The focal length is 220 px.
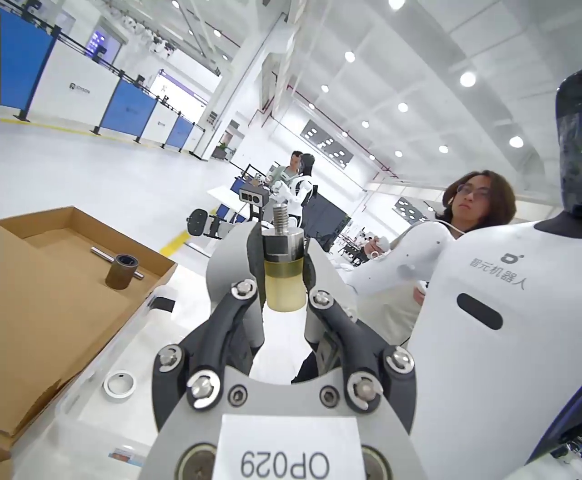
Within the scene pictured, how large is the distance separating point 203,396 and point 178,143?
7441mm

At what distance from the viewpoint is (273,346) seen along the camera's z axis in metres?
1.777

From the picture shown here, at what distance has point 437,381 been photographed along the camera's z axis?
0.299 meters

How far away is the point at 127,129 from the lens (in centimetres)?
434.7

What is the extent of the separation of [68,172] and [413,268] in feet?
10.160

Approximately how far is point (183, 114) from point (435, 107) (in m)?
5.920

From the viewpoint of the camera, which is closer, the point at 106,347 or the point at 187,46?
the point at 106,347

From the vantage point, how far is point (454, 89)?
3.130 metres

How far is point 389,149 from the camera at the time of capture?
612.6cm

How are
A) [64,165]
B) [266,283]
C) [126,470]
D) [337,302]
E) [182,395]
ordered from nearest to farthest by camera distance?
1. [182,395]
2. [337,302]
3. [266,283]
4. [126,470]
5. [64,165]

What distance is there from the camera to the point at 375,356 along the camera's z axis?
7.5 cm

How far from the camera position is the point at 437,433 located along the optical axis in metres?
0.275

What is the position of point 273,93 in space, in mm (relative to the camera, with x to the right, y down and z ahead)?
(-254, -4778, 6775)

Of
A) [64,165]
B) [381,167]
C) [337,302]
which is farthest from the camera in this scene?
[381,167]

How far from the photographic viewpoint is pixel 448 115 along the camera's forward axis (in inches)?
145.42

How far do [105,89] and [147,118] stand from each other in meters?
1.426

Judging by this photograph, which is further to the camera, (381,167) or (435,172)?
(381,167)

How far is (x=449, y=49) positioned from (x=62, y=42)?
4.919 metres

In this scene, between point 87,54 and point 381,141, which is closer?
point 87,54

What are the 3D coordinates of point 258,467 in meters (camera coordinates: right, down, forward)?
(-0.005, 0.051, 0.046)

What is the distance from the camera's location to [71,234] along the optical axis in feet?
1.819

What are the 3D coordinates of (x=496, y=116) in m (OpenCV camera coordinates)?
(3.251, -1.941, 3.003)

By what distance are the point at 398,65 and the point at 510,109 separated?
1.829m
